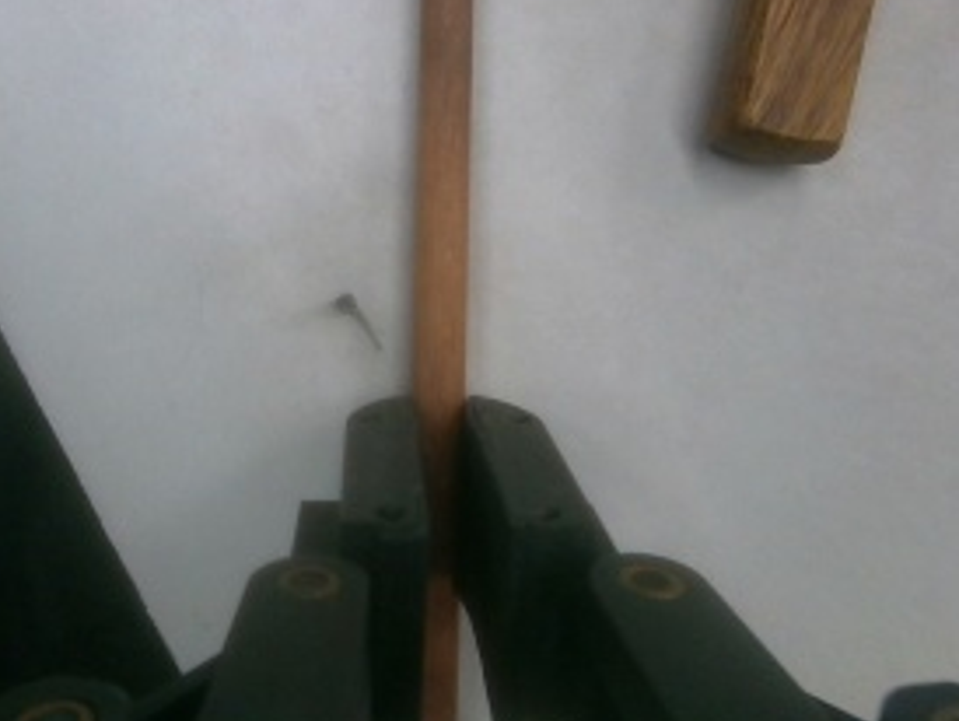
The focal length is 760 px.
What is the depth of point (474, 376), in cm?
10.2
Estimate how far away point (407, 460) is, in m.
0.080
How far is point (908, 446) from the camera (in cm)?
11.1
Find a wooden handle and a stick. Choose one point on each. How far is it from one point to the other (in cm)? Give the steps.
Wooden handle: at (782, 117), depth ≈ 9.4 cm
Stick: at (446, 89), depth ≈ 10.1 cm
Offset in the image plane ≈ 4.2 cm
Depth offset = 10.1 − 9.4 = 0.7 cm
Straight-line distance = √(offset in the image plane² + depth offset²) = √(4.2² + 0.7²) = 4.3 cm
